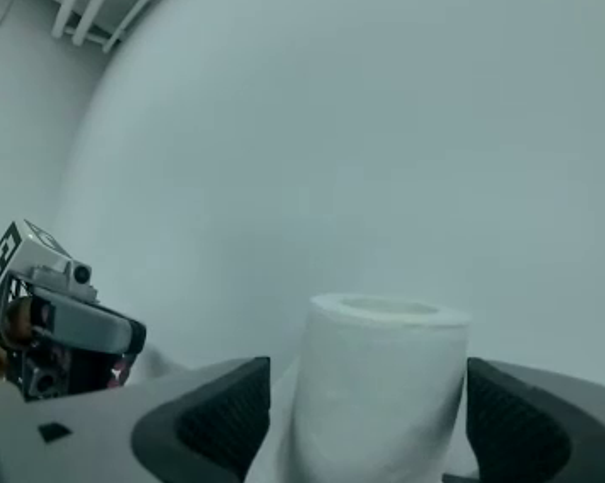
What depth would a depth sensor at the camera report for the spot at pixel x=194, y=264? 25.7 centimeters
For the spot at pixel x=286, y=84 and the spot at pixel x=524, y=315, whose distance to the camera is larger? the spot at pixel x=286, y=84
What is the depth value of the spot at pixel x=313, y=21? 23.1 centimeters
What's the straight distance from the spot at pixel x=305, y=97 over to the spot at pixel x=524, y=315? 22.8 centimeters
depth check: the spot at pixel x=305, y=97 beyond the spot at pixel x=486, y=133? Answer yes or no. yes
